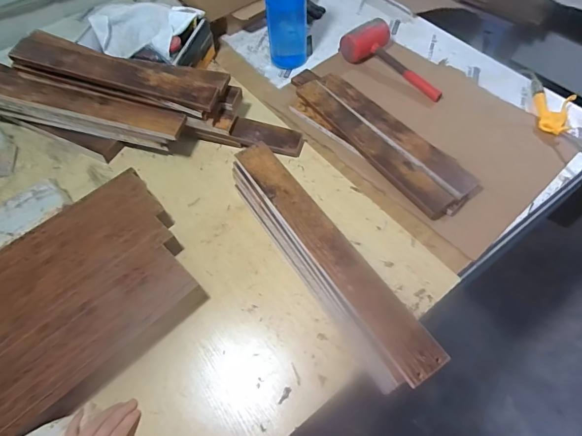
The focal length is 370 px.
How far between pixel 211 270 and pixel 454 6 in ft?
4.46

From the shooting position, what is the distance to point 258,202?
687 millimetres

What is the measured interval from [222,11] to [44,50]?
1.565 feet

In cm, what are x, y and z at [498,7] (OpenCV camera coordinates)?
(91.7, -93.1, 164.1)

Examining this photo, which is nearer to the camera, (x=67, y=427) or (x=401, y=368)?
(x=401, y=368)

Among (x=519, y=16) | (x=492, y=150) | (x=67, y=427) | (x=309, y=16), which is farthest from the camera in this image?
(x=519, y=16)

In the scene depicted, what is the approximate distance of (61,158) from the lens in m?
0.90

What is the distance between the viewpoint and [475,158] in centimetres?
97.3

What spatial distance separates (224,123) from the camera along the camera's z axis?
33.63 inches

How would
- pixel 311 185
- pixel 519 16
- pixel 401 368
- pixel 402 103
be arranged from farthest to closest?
pixel 519 16 → pixel 402 103 → pixel 311 185 → pixel 401 368

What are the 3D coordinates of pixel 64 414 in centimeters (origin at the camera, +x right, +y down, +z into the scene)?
(-34.8, 30.3, 57.4)

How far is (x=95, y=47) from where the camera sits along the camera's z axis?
1002 mm

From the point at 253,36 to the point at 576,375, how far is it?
165.9cm

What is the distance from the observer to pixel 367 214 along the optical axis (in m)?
0.77

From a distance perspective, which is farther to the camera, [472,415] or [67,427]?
[472,415]

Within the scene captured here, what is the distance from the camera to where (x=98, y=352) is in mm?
586

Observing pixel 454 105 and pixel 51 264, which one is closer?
pixel 51 264

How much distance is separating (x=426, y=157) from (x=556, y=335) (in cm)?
110.3

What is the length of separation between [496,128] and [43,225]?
3.491ft

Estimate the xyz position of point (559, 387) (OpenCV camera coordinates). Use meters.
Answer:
(0.994, 0.630, 1.381)

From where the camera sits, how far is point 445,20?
1.41 meters

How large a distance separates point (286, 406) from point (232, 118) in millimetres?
605

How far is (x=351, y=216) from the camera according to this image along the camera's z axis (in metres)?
0.77
